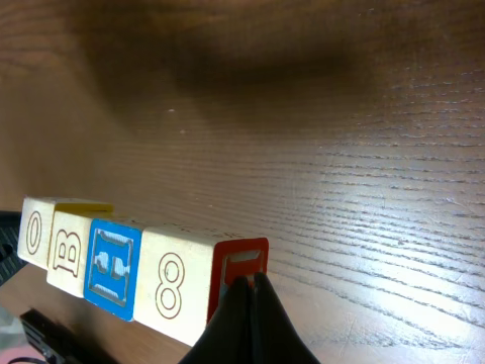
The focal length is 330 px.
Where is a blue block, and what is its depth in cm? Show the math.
Location: (115, 239)
Endpoints: (107, 311), (116, 223)
Size in pixels = √((116 - 107)² + (311 - 223)²) = 88 px
True size ≈ 3.0 cm
Depth = focal length × true size / size in pixels = 330 × 3.0 / 88 = 11.2 cm
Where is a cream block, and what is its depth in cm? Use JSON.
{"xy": [73, 223], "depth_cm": 12.4}
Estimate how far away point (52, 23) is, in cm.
30.3
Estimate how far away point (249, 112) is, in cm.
20.1
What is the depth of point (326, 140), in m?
0.176
